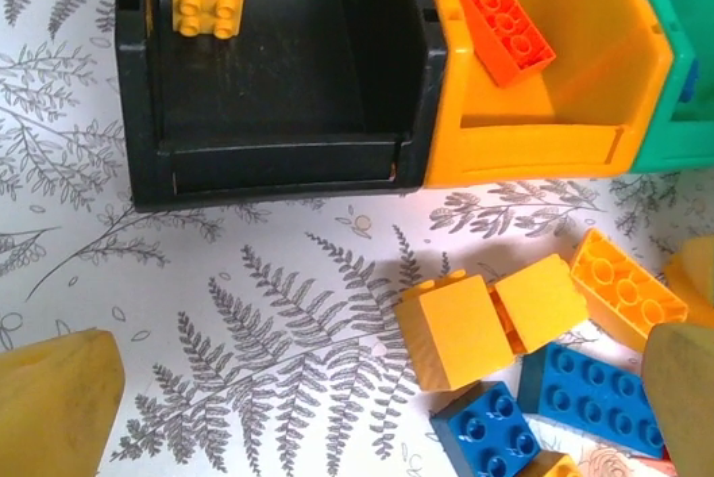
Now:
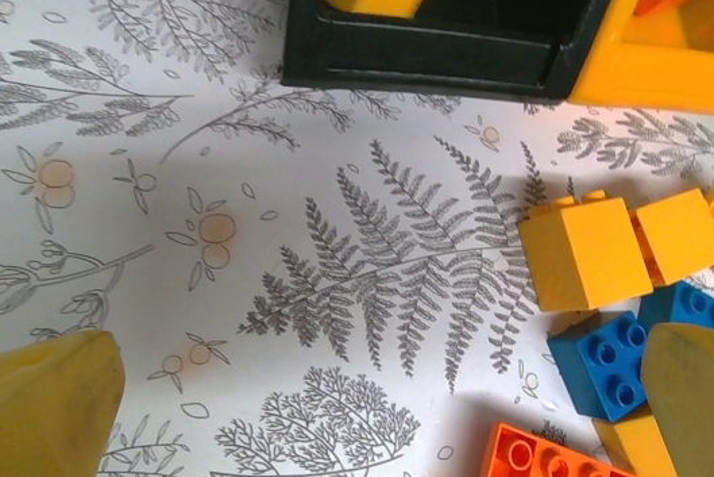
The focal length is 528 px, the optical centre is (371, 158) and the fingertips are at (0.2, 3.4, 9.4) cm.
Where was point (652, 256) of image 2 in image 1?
[513, 327]
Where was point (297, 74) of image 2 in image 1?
[149, 202]
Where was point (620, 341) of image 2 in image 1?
[491, 413]
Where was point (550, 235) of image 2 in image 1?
[418, 318]
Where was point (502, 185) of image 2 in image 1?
[376, 270]
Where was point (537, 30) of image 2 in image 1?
[382, 129]
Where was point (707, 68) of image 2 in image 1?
[554, 138]
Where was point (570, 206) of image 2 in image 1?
[429, 290]
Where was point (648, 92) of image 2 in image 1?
[500, 168]
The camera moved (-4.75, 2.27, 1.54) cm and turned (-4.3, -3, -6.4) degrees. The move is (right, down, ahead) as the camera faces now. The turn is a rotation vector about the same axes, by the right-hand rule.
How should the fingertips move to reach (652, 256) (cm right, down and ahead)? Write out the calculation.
In image 1: (513, 327)
Lens distortion: small
Corrected for the turn = (513, 327) rotated by (4.3, 3, 6.4) degrees = (522, 302)
Parallax in x = 522 − 652 = -130 px
Pixels from centre = 522 − 371 = 151 px
Depth = (focal length × move right − pixels from centre × move ahead) ÷ parallax = (528 × (-4.75) − 151 × 1.54) ÷ (-130) = (-2508 − 232.54) ÷ (-130) = -2740.54 ÷ (-130) = 21.1 cm
Right of the camera ≈ 11.4 cm
Down from the camera ≈ 3.9 cm
Offset = (right, down, depth) − fingertips = (11.4, 3.9, 21.1) − (0.2, 3.4, 9.4) = (11.2, 0.5, 11.7) cm
Would closing now pinch that exact spot? no
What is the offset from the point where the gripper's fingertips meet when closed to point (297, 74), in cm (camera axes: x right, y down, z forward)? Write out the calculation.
In image 1: (149, 202)
Lens distortion: small
Corrected for the turn = (149, 202) rotated by (4.3, 3, 6.4) degrees = (180, 139)
Parallax in x = 180 − 297 = -117 px
Pixels from centre = 180 − 371 = -191 px
Depth = (focal length × move right − pixels from centre × move ahead) ÷ parallax = (528 × (-4.75) − (-191) × 1.54) ÷ (-117) = (-2508 − (-294.14)) ÷ (-117) = -2213.86 ÷ (-117) = 18.9 cm
Right of the camera = (x − centre x) × depth ÷ focal length = (297 − 371) × 18.9 ÷ 528 = -2.6 cm
Down from the camera = (y − centre y) × depth ÷ focal length = (74 − 158) × 18.9 ÷ 528 = -3.0 cm
Offset = (right, down, depth) − fingertips = (-2.6, -3.0, 18.9) − (0.2, 3.4, 9.4) = (-2.8, -6.4, 9.5) cm
Would closing now pinch that exact spot? no
